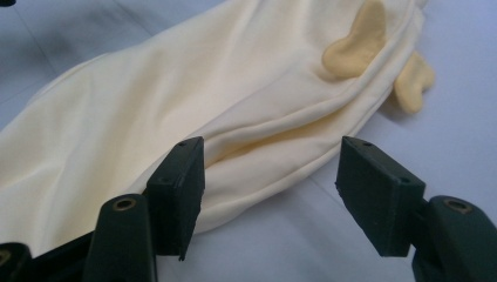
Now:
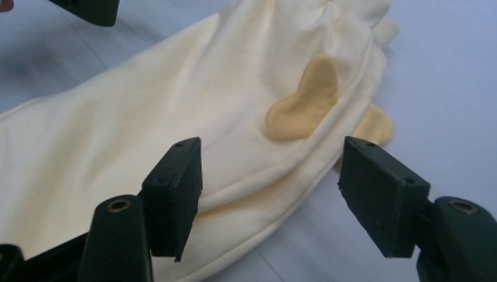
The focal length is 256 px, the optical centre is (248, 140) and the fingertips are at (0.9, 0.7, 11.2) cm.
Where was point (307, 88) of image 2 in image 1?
[359, 29]
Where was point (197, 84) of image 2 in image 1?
[247, 43]
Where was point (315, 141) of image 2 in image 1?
[367, 78]
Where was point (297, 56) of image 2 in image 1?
[343, 11]
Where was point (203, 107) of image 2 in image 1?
[254, 62]
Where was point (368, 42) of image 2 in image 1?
out of view
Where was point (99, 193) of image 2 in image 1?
[167, 129]
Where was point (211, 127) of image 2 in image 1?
[264, 77]
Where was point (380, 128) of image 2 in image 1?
[423, 73]
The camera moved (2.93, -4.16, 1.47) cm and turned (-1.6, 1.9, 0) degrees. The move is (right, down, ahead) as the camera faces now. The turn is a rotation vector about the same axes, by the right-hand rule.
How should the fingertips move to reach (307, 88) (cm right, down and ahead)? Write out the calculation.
In image 1: (359, 29)
Lens distortion: small
With the camera's turn undone = (359, 29) rotated by (1.6, -1.9, 0) degrees = (350, 22)
Parallax in y = 22 - 88 = -66 px
Pixels from centre = 22 - 140 = -118 px
Depth = (focal length * move down - pixels from centre * move ahead) / parallax = (256 * (-4.16) - (-118) * 1.47) / (-66) = (-1064.96 - (-173.46)) / (-66) = -891.5 / (-66) = 13.5 cm
Right of the camera = (x - centre x) * depth / focal length = (307 - 248) * 13.5 / 256 = 3.1 cm
Down from the camera = (y - centre y) * depth / focal length = (88 - 140) * 13.5 / 256 = -2.7 cm
Offset = (right, down, depth) - fingertips = (3.1, -2.7, 13.5) - (0.9, 0.7, 11.2) = (2.2, -3.4, 2.3) cm
If I closed now, would that point be between the fingertips? no
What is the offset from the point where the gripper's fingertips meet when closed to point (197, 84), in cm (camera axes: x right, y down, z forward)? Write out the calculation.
In image 1: (247, 43)
Lens distortion: small
With the camera's turn undone = (247, 43) rotated by (1.6, -1.9, 0) degrees = (238, 35)
Parallax in y = 35 - 84 = -49 px
Pixels from centre = 35 - 140 = -105 px
Depth = (focal length * move down - pixels from centre * move ahead) / parallax = (256 * (-4.16) - (-105) * 1.47) / (-49) = (-1064.96 - (-154.35)) / (-49) = -910.61 / (-49) = 18.6 cm
Right of the camera = (x - centre x) * depth / focal length = (197 - 248) * 18.6 / 256 = -3.7 cm
Down from the camera = (y - centre y) * depth / focal length = (84 - 140) * 18.6 / 256 = -4.1 cm
Offset = (right, down, depth) - fingertips = (-3.7, -4.1, 18.6) - (0.9, 0.7, 11.2) = (-4.6, -4.8, 7.4) cm
If I closed now, would that point be between the fingertips? no
